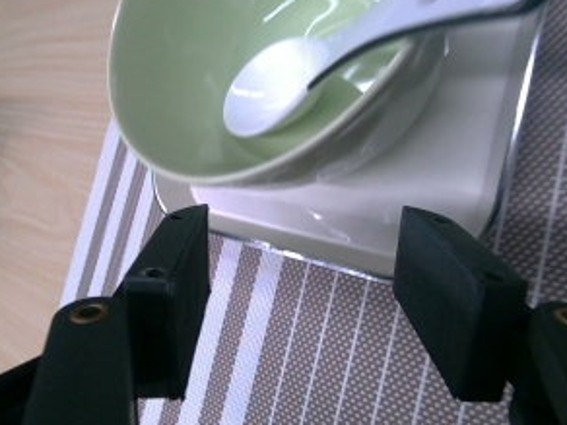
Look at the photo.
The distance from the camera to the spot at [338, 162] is 12.2 centimetres.
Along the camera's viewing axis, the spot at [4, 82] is 36.4 centimetres out.
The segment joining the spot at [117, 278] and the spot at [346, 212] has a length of 13.9 centimetres.
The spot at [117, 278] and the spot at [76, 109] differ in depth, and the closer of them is the spot at [117, 278].
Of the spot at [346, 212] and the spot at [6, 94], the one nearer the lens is the spot at [346, 212].
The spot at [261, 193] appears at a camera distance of 18.6 centimetres.
